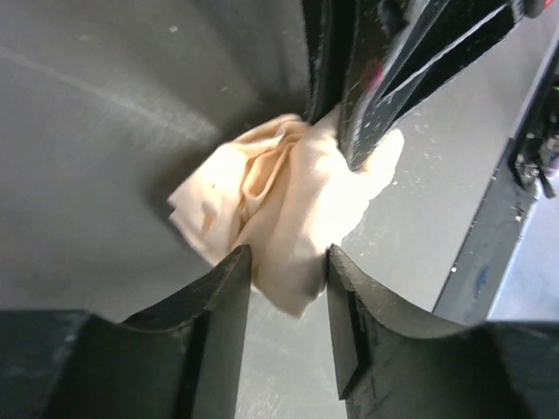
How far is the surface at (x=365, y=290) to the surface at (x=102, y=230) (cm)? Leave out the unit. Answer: 9.7
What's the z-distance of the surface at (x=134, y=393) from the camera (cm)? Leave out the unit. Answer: 4.6
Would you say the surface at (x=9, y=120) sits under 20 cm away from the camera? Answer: Yes
